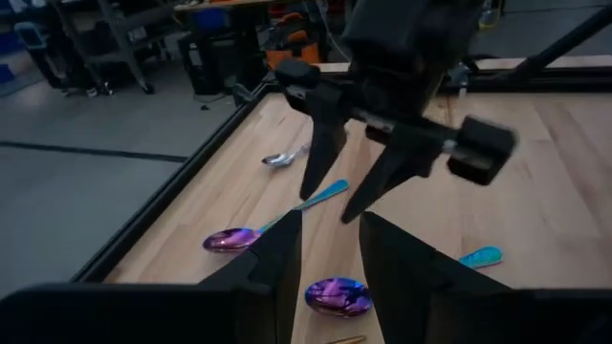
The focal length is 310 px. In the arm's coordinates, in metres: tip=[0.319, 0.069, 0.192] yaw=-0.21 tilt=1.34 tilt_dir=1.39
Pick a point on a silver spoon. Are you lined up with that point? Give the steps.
Silver spoon: at (278, 159)
Spot straight below the gripper: below the picture
Gap right in the picture ≈ -0.079 m
Gap up in the picture ≈ 0.338 m
Picture right, in the arm's axes = (cos(yaw), sin(yaw)) = (cos(-0.21), sin(-0.21)) = (0.978, -0.208)
Picture up, in the arm's axes = (-sin(yaw), cos(yaw)) = (0.208, 0.978)
Move = gap right × picture right + gap up × picture up = -0.079 × (0.978, -0.208) + 0.338 × (0.208, 0.978) = (-0.007, 0.347) m
Target = tip + move = (0.319, 0.069) + (-0.007, 0.347) = (0.312, 0.416) m
Distance to move = √((-0.007)² + 0.347²) = 0.347 m
Lined up (within 0.02 m)? 0.347 ≥ 0.02, so no
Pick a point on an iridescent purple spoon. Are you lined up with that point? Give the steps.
Iridescent purple spoon: at (232, 238)
Spot straight below the gripper: below the picture
Gap right in the picture ≈ -0.119 m
Gap up in the picture ≈ 0.174 m
Picture right, in the arm's axes = (cos(yaw), sin(yaw)) = (cos(-0.21), sin(-0.21)) = (0.978, -0.208)
Picture up, in the arm's axes = (-sin(yaw), cos(yaw)) = (0.208, 0.978)
Move = gap right × picture right + gap up × picture up = -0.119 × (0.978, -0.208) + 0.174 × (0.208, 0.978) = (-0.080, 0.195) m
Target = tip + move = (0.319, 0.069) + (-0.080, 0.195) = (0.239, 0.264) m
Distance to move = √((-0.080)² + 0.195²) = 0.211 m
Lined up (within 0.02 m)? 0.211 ≥ 0.02, so no
